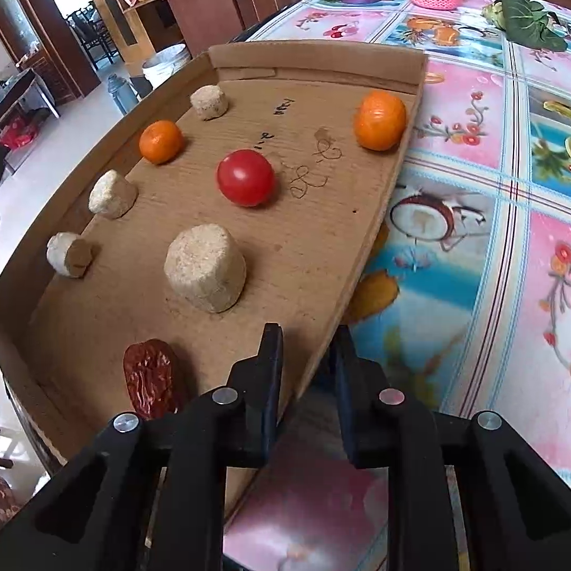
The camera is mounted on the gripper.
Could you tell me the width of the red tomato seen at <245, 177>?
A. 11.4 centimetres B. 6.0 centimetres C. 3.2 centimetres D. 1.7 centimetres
C.

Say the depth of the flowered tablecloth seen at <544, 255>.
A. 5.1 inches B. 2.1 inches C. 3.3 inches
A.

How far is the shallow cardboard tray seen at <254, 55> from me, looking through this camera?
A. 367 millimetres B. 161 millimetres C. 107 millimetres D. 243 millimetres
D.

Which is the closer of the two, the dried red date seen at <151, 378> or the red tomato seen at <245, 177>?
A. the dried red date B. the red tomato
A.

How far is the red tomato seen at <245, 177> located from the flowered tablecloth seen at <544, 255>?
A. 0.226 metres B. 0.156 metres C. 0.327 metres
B.

